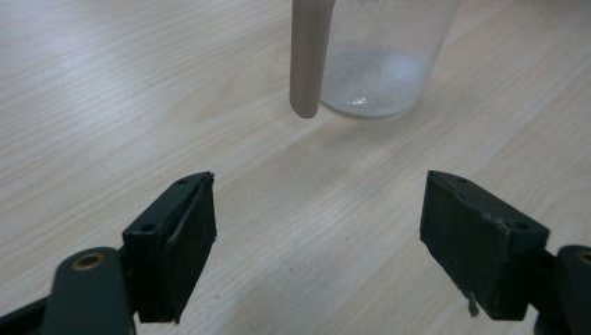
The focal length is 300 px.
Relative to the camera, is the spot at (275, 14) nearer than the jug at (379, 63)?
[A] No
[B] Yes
[A]
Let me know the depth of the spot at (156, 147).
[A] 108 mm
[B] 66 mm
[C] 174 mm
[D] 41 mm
[C]
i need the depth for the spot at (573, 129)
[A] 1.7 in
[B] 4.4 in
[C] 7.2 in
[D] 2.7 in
[C]
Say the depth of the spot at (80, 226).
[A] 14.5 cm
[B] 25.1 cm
[A]
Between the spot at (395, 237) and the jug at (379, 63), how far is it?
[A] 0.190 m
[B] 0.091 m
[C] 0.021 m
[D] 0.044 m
[B]
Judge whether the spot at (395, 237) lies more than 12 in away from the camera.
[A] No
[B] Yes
[A]
